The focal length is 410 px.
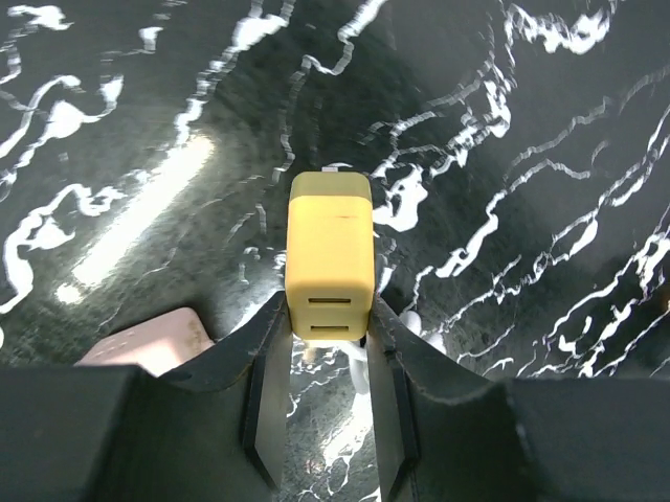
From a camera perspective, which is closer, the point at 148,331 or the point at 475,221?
the point at 148,331

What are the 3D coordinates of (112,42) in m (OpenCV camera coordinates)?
(-0.114, -0.108, 0.205)

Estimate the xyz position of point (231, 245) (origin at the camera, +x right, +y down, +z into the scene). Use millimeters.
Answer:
(-60, -6, 236)

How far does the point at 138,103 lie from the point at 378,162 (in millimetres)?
134

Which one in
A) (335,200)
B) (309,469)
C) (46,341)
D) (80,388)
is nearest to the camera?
(80,388)

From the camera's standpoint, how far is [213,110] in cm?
21.9

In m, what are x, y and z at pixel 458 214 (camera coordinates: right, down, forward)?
(0.076, -0.025, 0.254)

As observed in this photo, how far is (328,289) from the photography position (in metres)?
0.122

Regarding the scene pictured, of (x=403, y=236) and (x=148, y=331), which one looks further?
(x=403, y=236)

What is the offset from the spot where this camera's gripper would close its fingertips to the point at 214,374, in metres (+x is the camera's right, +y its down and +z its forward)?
(-0.021, 0.003, -0.074)

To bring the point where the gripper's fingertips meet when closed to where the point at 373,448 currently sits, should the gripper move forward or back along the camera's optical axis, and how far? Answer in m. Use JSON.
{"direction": "back", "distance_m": 0.071}

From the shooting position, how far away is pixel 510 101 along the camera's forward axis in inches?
9.58

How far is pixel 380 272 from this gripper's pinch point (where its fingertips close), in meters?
0.109

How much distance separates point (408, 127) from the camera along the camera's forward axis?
237 mm

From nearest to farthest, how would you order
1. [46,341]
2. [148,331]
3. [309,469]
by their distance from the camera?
1. [148,331]
2. [46,341]
3. [309,469]

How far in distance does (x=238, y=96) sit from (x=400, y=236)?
12.3 centimetres

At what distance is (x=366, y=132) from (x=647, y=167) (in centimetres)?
19.2

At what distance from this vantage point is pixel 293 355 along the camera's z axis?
92mm

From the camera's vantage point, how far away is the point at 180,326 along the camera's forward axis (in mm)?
213

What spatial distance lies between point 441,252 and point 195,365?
0.202 metres

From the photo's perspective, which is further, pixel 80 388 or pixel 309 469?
pixel 309 469

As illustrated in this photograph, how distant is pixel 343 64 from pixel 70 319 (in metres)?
0.211

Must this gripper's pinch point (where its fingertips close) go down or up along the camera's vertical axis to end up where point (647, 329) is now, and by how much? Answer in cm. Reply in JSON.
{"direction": "down", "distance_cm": 3.6}

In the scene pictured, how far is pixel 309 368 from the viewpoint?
26.0 cm

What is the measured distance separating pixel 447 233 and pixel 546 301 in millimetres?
90

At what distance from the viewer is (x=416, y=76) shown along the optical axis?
0.760 feet

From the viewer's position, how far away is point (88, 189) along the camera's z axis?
0.714ft
